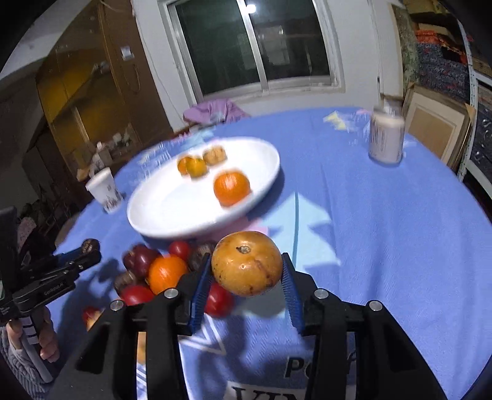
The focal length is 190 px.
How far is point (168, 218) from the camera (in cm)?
26.5
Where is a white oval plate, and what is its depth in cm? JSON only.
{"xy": [169, 206], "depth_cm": 29.1}
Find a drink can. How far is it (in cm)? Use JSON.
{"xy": [386, 122], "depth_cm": 20.6}
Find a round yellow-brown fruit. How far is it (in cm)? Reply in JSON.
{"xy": [246, 260], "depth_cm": 10.0}
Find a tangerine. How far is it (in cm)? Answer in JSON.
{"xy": [231, 185], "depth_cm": 22.6}
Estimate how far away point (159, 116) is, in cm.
123.4
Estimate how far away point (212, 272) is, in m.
0.109
